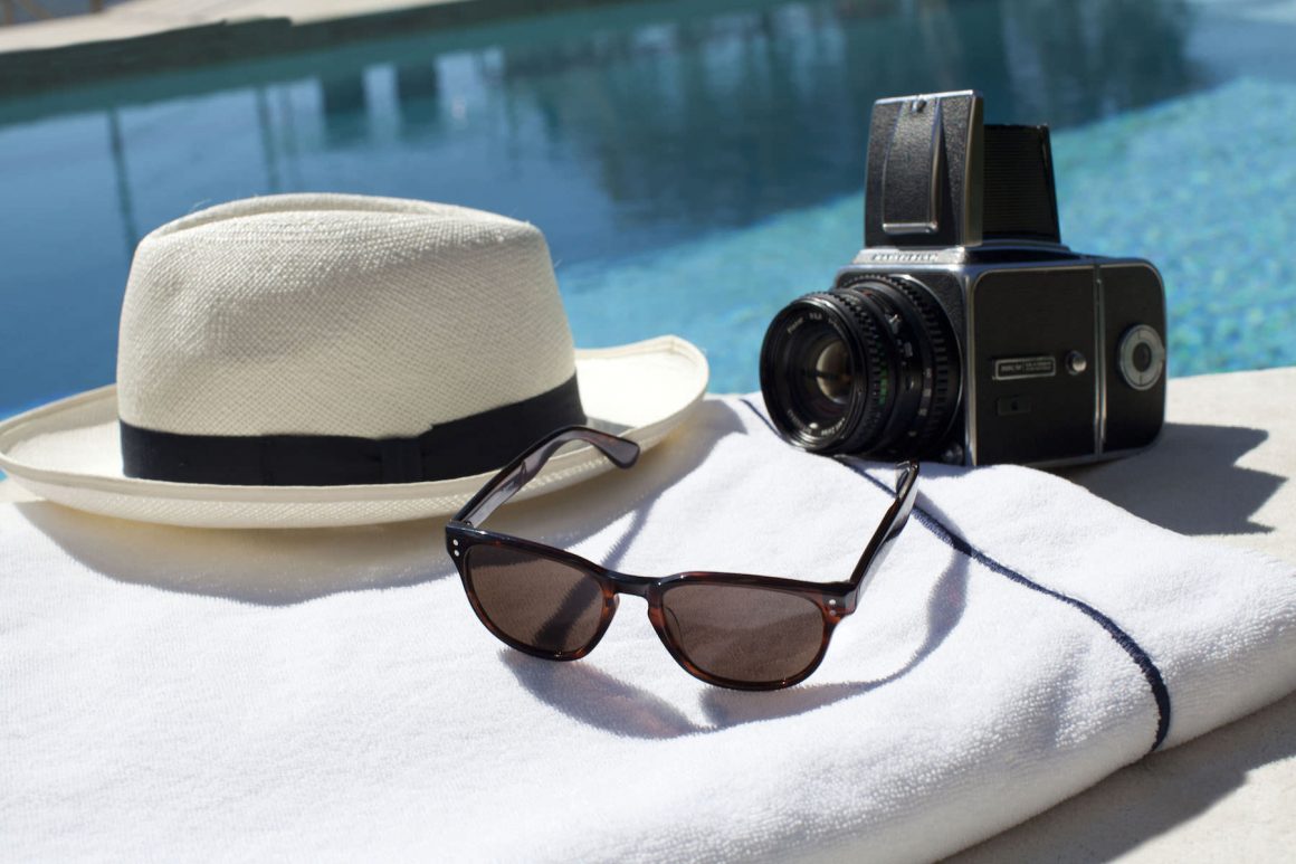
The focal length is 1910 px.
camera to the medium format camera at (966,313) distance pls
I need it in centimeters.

78.4cm

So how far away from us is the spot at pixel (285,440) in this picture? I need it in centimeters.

72.9cm

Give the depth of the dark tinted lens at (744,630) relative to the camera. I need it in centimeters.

60.7cm

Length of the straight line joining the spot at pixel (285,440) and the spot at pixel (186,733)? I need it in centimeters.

15.1cm

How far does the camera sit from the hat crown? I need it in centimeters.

72.3cm

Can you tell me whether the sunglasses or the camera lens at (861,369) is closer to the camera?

the sunglasses

